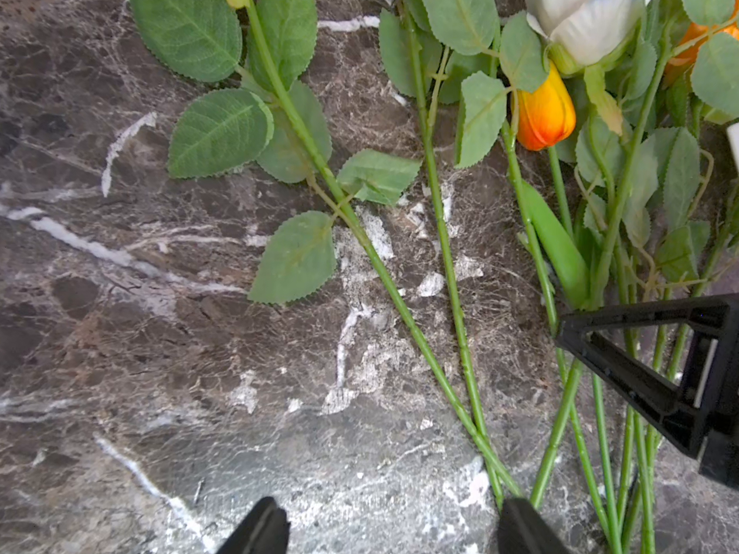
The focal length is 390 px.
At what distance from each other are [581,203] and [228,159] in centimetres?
20.5

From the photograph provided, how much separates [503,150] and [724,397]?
0.533 feet

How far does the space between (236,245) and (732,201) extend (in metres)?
0.359

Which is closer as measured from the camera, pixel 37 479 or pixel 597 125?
pixel 37 479

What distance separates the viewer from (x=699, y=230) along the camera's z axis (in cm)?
27.5

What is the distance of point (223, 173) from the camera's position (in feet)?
0.650

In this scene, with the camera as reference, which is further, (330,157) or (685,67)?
(685,67)

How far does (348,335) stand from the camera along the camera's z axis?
20.8 cm

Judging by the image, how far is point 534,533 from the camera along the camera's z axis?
7.8cm

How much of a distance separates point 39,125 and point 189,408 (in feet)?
0.429

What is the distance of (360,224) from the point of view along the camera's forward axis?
206 millimetres

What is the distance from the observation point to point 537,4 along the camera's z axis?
0.654ft

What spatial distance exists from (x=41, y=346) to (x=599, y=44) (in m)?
0.294

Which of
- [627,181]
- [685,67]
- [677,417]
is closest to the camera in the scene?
[677,417]

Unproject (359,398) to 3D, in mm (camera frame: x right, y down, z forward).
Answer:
(-5, 61, 207)

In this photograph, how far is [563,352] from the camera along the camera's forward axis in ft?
0.799

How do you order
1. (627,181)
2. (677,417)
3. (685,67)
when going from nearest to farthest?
(677,417), (627,181), (685,67)

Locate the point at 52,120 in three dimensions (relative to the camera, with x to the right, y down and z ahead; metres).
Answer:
(-0.135, -0.062, 0.180)

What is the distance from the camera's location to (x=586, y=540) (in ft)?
0.788

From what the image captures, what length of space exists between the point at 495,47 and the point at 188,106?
0.155 meters

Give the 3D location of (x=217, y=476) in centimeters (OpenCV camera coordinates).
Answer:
(-7.1, 8.9, 18.6)

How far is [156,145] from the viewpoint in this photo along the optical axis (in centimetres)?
19.1
